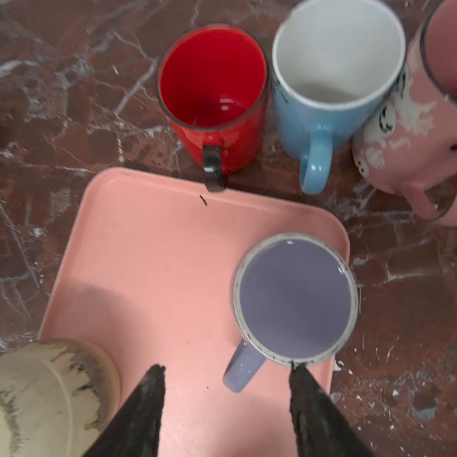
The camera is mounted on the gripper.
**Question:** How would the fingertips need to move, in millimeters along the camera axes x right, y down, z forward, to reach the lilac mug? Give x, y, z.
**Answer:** (45, -10, 62)

